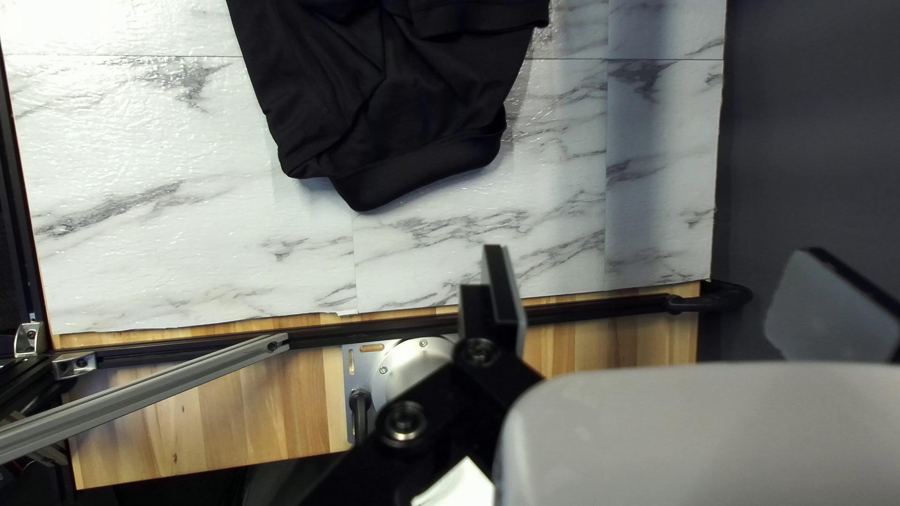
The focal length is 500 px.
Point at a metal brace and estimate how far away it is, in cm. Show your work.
Pixel: (29, 345)
Edges: (30, 322), (30, 357)
Size in pixels = 357 - 322 = 35 px
True size ≈ 3.5 cm
Depth = focal length * true size / size in pixels = 500 * 3.5 / 35 = 50.0 cm
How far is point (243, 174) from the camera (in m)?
0.511
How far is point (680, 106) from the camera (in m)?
0.602
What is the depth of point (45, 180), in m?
0.473
